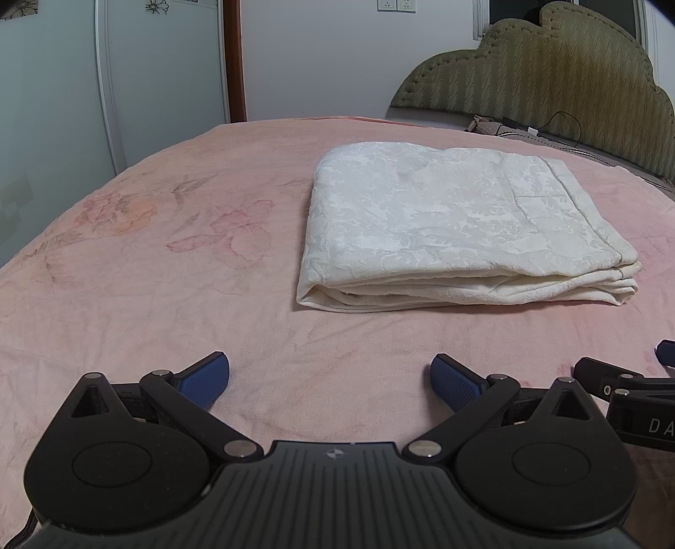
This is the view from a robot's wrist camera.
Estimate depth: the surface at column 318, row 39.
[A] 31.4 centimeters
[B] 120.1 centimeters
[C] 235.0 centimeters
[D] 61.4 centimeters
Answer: B
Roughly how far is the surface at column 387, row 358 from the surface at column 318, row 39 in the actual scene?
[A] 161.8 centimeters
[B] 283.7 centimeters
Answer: A
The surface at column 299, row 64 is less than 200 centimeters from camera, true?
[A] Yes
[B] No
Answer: A
